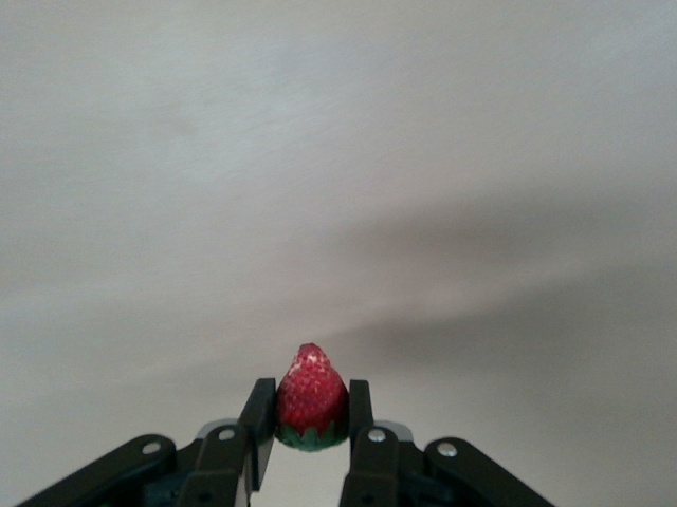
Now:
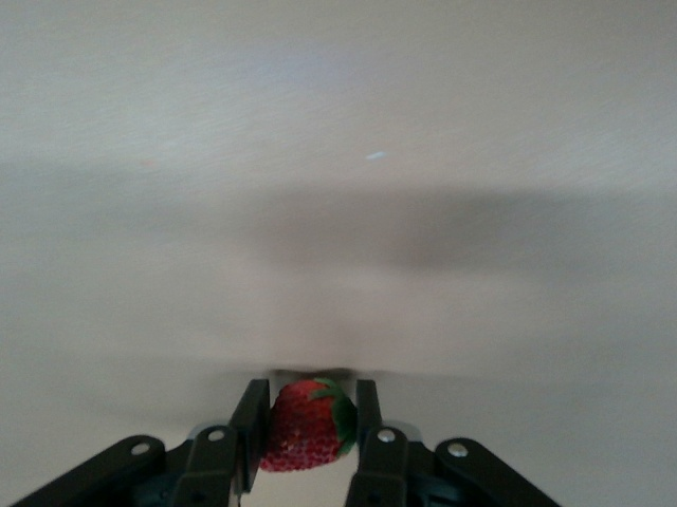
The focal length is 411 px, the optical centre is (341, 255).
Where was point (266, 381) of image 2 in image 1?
on the gripper
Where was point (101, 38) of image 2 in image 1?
out of view
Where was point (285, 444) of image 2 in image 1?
moved
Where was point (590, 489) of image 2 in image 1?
out of view
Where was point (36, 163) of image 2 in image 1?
out of view
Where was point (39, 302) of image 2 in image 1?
out of view
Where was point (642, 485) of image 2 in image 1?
out of view
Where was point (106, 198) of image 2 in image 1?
out of view
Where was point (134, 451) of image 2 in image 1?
on the gripper
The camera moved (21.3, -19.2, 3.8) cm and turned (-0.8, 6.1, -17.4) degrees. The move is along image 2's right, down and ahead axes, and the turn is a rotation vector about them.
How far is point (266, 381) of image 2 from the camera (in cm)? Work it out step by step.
In image 1: it moves with the camera, so can't triangulate
Depth ≈ 15.6 cm
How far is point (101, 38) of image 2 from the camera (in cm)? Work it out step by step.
In image 1: out of view, so can't triangulate
Depth ≈ 14.0 cm
